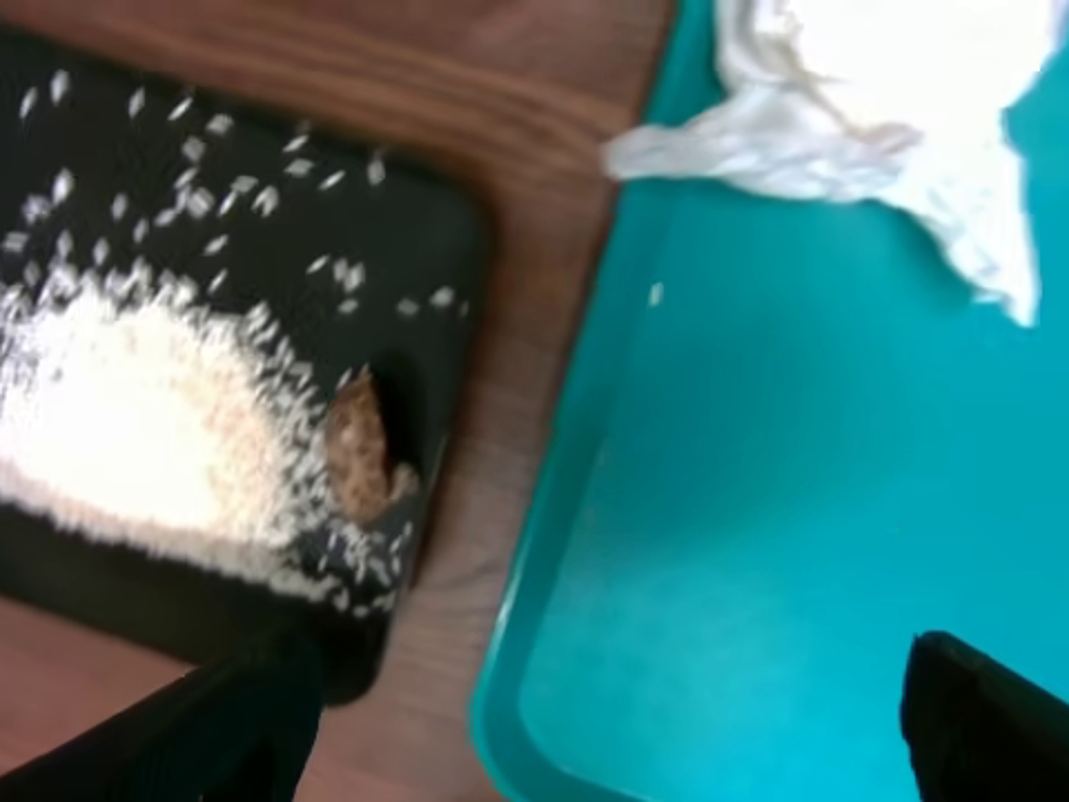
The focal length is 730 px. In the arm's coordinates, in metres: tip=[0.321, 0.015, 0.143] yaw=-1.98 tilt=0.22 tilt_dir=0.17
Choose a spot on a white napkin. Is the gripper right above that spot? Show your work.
White napkin: pixel (871, 81)
Going straight down, the gripper lands at: (667, 385)
Offset right in the image: about 0.050 m
Offset up in the image: about 0.087 m
Image right, in the arm's axes = (cos(yaw), sin(yaw)) = (cos(-1.98), sin(-1.98)) = (-0.398, -0.917)
Image up, in the arm's axes = (-sin(yaw), cos(yaw)) = (0.917, -0.398)
Move = offset right * image right + offset up * image up = 0.050 * (-0.398, -0.917) + 0.087 * (0.917, -0.398) = (0.060, -0.080) m
Goal = tip + move = (0.321, 0.015) + (0.060, -0.080) = (0.381, -0.065) m
Distance to move = sqrt(0.060^2 + (-0.080)^2) = 0.100 m
Lined up (within 0.02 m)? 0.100 >= 0.02, so no
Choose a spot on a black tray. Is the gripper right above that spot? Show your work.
Black tray: pixel (401, 221)
Going straight down, the gripper lands at: (667, 385)
Offset right in the image: about -0.086 m
Offset up in the image: about 0.051 m
Image right, in the arm's axes = (cos(yaw), sin(yaw)) = (cos(-1.98), sin(-1.98)) = (-0.398, -0.917)
Image up, in the arm's axes = (-sin(yaw), cos(yaw)) = (0.917, -0.398)
Move = offset right * image right + offset up * image up = -0.086 * (-0.398, -0.917) + 0.051 * (0.917, -0.398) = (0.081, 0.059) m
Goal = tip + move = (0.321, 0.015) + (0.081, 0.059) = (0.402, 0.074) m
Distance to move = sqrt(0.081^2 + 0.059^2) = 0.100 m
Lined up (within 0.02 m)? 0.100 >= 0.02, so no
